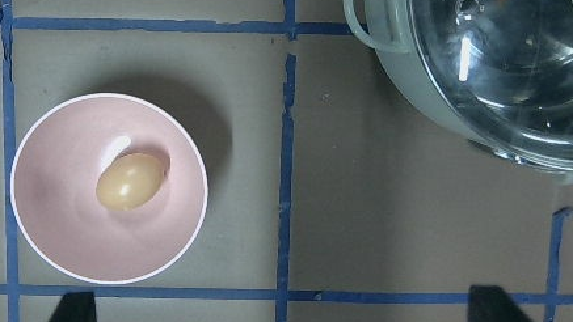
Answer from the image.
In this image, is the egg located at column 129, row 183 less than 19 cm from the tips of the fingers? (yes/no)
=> no
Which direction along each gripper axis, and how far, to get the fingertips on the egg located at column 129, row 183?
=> left 9.6 cm, down 5.7 cm and forward 32.1 cm
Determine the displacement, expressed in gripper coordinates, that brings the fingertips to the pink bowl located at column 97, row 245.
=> left 12.5 cm, down 11.3 cm and forward 33.4 cm
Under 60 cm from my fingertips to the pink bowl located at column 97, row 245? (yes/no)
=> yes
